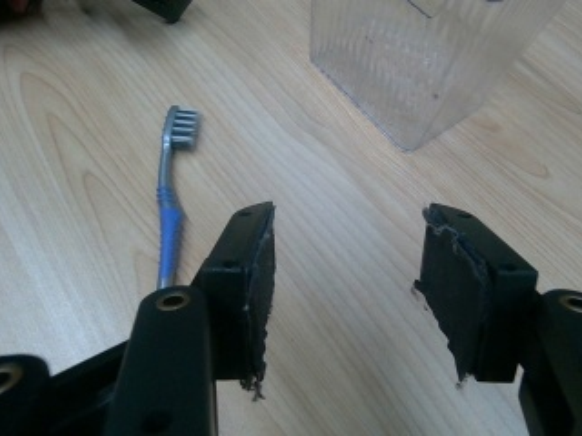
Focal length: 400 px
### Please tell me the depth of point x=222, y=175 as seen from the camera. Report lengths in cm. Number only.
22.7

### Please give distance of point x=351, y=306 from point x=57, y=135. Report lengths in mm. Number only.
193

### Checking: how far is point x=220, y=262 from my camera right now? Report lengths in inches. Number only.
3.0

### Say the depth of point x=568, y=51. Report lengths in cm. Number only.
28.7

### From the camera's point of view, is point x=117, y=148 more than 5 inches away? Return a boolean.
true

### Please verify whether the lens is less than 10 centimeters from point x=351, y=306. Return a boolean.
false

